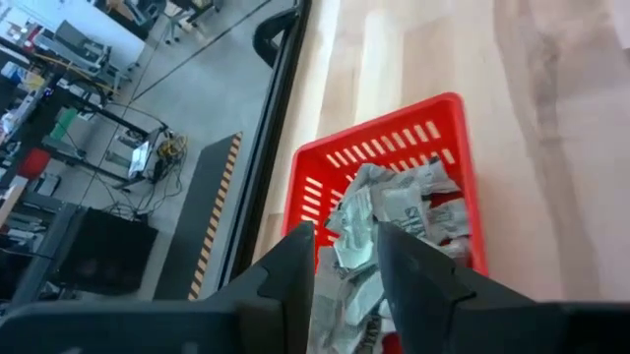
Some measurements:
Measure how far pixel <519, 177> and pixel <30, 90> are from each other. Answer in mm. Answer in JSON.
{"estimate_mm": 3095}
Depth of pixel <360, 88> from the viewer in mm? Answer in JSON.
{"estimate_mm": 296}
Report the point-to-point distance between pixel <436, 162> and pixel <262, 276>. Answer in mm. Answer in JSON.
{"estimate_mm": 157}
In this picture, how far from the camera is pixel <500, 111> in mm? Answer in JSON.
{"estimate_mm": 202}
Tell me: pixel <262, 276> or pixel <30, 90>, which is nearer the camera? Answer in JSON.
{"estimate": "pixel <262, 276>"}
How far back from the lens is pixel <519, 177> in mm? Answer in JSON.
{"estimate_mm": 179}
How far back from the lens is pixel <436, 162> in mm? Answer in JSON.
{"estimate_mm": 196}
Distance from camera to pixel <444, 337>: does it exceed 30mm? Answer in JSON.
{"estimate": true}
